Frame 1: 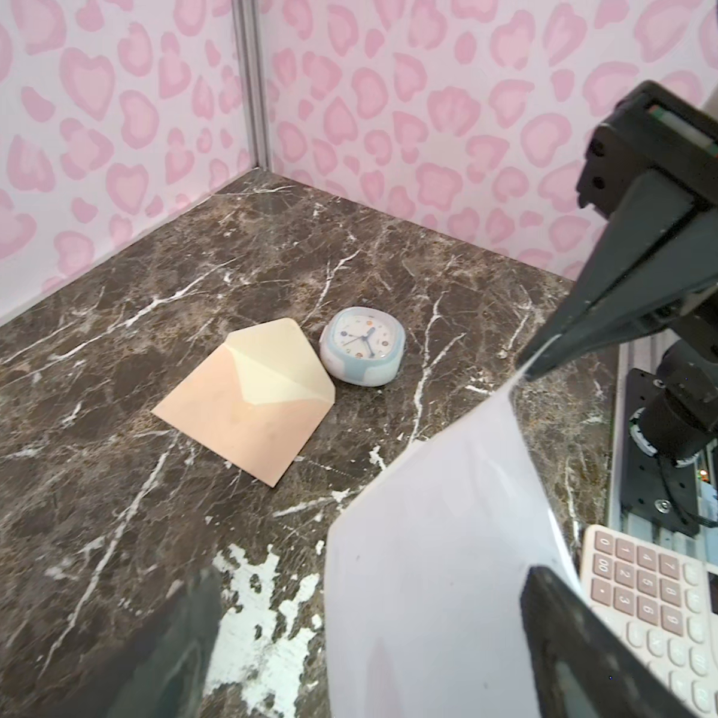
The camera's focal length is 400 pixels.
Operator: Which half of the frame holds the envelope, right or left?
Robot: left
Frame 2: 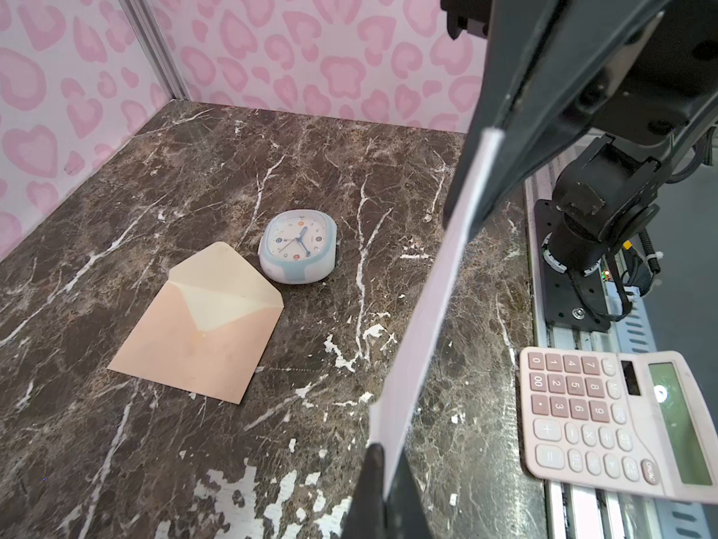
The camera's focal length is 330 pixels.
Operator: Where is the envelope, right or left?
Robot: left
